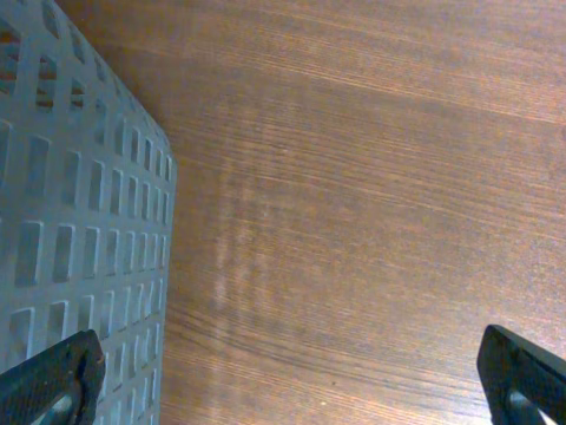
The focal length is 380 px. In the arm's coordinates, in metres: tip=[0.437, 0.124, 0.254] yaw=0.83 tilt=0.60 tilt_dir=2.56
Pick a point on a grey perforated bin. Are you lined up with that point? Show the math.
Grey perforated bin: at (45, 236)
Going straight down, the gripper lands at: (323, 288)
Gap right in the picture ≈ -0.115 m
Gap up in the picture ≈ 0.032 m
Picture right, in the arm's axes = (cos(yaw), sin(yaw)) = (cos(0.83), sin(0.83)) = (0.675, 0.738)
Picture up, in the arm's axes = (-sin(yaw), cos(yaw)) = (-0.738, 0.675)
Move = gap right · picture right + gap up · picture up = -0.115 · (0.675, 0.738) + 0.032 · (-0.738, 0.675) = (-0.101, -0.063) m
New position = tip + move = (0.437, 0.124) + (-0.101, -0.063) = (0.336, 0.061) m
Length of the move = √((-0.101)² + (-0.063)²) = 0.119 m
Lined up (within 0.02 m)? 0.119 ≥ 0.02, so no
